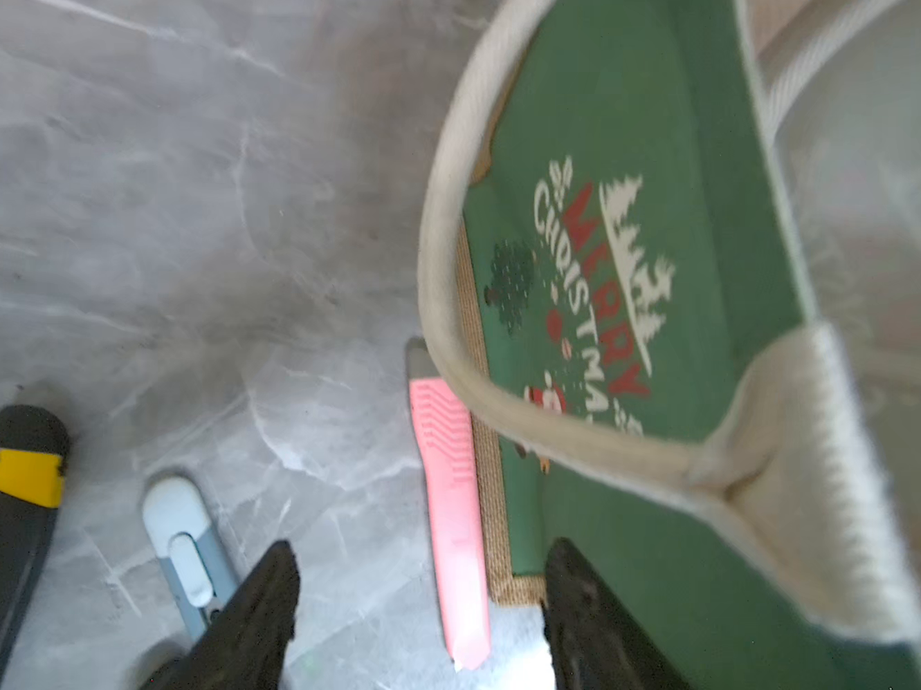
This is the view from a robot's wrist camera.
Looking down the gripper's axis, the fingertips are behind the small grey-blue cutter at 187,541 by 9.7 centimeters.
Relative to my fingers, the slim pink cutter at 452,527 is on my right.
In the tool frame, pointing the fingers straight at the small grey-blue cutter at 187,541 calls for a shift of 11.8 centimeters to the left and 11.8 centimeters down.
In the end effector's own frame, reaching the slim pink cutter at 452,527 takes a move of 1.8 centimeters to the right, 13.1 centimeters down and 11.5 centimeters forward.
